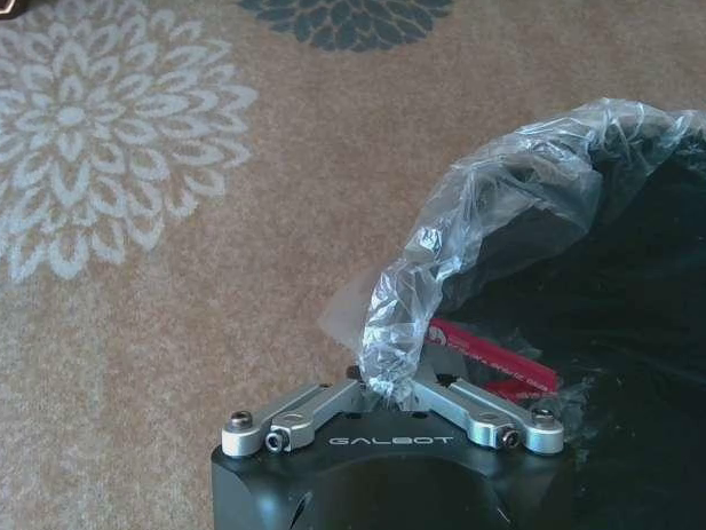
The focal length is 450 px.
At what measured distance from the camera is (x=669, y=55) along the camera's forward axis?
0.711 meters

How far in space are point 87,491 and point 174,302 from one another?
0.185 metres

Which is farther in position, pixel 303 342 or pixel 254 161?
pixel 254 161

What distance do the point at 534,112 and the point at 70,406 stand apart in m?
0.664

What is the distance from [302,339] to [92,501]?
0.234 m

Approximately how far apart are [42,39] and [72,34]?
3.7 centimetres

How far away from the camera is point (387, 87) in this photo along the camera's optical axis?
62.6cm

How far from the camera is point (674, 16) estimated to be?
75.1cm

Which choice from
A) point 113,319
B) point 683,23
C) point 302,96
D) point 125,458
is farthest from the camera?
point 683,23

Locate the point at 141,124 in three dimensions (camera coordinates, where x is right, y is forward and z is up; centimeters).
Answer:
(-26.4, 56.1, 17.6)

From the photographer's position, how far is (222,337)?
1.517ft

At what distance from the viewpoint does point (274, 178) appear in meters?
0.547

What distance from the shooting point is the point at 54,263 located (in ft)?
1.561

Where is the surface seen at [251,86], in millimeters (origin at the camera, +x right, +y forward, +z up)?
(-136, 603, 238)

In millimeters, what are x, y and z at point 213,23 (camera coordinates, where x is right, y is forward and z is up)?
(-200, 644, 346)

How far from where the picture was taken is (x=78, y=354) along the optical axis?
1.446ft

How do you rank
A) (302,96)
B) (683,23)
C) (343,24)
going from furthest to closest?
(683,23) → (343,24) → (302,96)

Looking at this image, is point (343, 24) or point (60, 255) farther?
point (343, 24)

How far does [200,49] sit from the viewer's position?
0.622m

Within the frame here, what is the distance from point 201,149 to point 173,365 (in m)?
0.266

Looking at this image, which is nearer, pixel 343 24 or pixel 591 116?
pixel 591 116

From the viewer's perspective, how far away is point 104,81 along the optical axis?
0.582m

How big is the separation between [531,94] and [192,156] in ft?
1.560
